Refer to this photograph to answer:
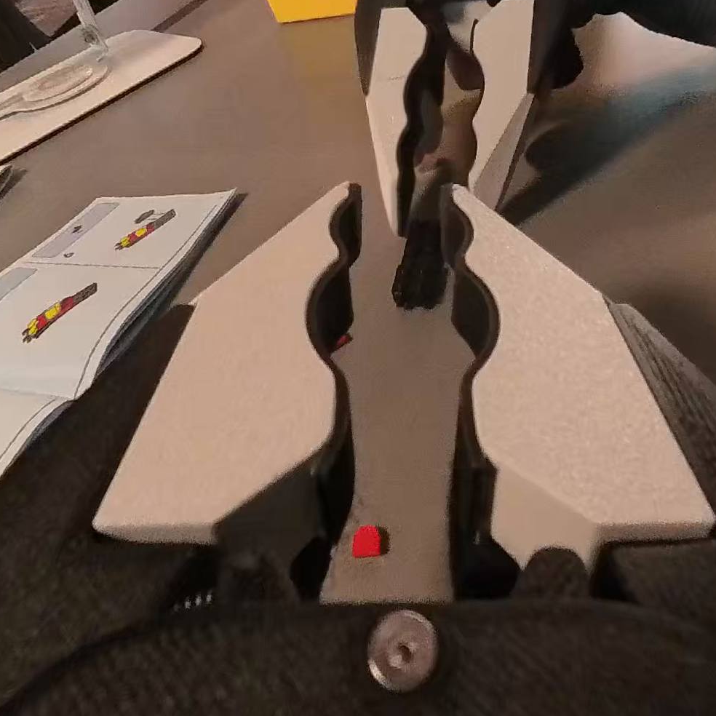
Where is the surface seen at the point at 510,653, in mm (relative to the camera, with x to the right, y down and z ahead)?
(13, 24, 54)

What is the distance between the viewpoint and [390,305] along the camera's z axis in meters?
0.237

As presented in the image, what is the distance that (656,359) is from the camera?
3.27 inches

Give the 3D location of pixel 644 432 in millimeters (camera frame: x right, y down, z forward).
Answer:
(37, 9, 74)

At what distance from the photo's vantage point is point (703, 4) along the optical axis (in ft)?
0.820

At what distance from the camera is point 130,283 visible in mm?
285

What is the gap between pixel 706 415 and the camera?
0.076 meters

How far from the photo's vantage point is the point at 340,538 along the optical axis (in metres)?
0.185

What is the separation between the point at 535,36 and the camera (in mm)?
210

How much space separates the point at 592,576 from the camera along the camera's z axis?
67 millimetres

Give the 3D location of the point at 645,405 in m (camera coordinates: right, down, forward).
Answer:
(0.039, 0.006, 0.077)

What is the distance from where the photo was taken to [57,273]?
30.8cm
